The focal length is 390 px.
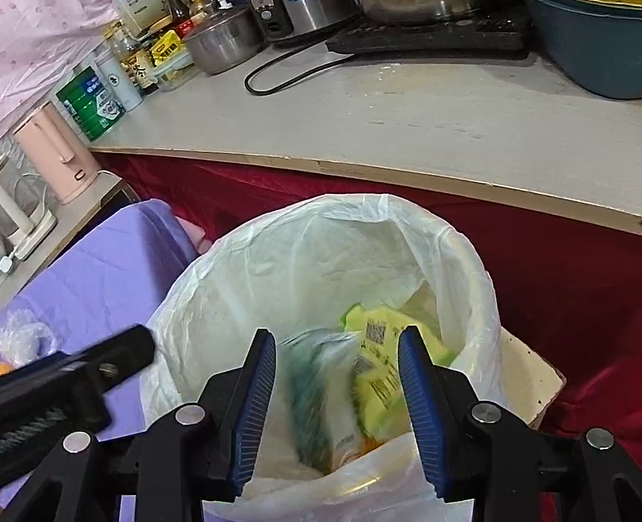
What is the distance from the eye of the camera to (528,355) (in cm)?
41.2

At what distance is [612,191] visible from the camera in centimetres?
20.4

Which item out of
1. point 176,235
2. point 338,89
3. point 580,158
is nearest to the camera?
point 580,158

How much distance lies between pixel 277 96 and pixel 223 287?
0.31m

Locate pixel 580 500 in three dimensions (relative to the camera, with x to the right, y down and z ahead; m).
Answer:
(0.051, 0.049, 0.054)

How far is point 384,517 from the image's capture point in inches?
7.66

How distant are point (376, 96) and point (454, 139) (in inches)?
5.58

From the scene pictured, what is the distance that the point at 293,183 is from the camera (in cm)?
45.8

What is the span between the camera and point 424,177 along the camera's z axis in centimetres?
28.8

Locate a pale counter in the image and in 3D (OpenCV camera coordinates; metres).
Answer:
(459,124), at (0.121, -0.120, 0.313)

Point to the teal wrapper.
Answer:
(315,388)

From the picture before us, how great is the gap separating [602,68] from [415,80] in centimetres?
21.3

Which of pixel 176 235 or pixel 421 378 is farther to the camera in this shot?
pixel 176 235

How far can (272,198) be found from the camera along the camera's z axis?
621mm

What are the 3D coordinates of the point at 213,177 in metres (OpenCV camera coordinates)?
(-0.204, -0.156, 0.703)

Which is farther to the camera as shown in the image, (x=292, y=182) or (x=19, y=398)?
(x=292, y=182)

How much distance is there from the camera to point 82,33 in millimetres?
852

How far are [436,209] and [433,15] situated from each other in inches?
10.63

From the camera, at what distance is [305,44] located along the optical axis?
666 millimetres
